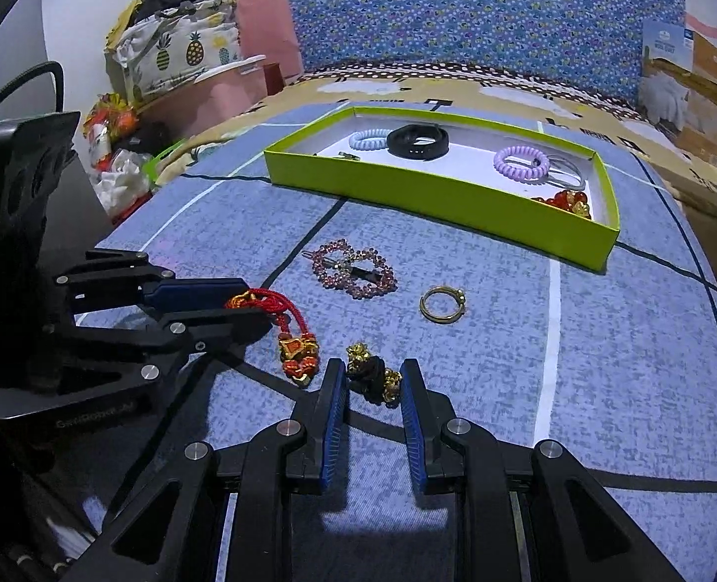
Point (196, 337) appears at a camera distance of 11.6cm.
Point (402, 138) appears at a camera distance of 27.5cm.
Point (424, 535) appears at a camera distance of 7.9cm.
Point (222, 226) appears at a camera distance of 22.6cm.
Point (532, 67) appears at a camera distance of 91.1cm.
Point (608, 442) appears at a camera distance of 8.5cm.
